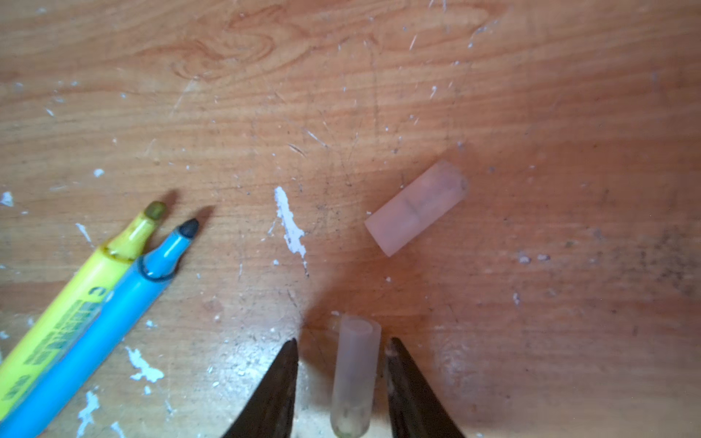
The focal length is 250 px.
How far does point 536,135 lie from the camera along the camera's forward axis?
0.299ft

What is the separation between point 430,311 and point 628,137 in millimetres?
92

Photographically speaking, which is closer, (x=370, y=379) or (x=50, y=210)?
(x=370, y=379)

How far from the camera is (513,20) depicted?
3.60 inches

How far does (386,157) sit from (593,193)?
2.98 inches

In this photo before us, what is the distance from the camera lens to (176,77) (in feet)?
0.35

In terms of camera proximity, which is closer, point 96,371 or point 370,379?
point 370,379

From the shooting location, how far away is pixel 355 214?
9.9 centimetres

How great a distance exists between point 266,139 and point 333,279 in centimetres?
6.1

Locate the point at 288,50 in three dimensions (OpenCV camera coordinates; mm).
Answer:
(-22, -62, 101)

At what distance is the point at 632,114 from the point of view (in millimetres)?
88

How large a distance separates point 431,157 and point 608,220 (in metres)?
0.07

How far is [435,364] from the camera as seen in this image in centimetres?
9.6

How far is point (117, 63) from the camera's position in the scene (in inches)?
4.33

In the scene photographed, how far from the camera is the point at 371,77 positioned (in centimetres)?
9.8

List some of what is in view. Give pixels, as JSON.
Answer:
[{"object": "clear cap", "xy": [354, 375]}]

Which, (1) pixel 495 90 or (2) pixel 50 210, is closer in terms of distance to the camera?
(1) pixel 495 90

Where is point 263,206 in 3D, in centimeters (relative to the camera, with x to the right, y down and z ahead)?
(-3.3, -0.2, 10.3)
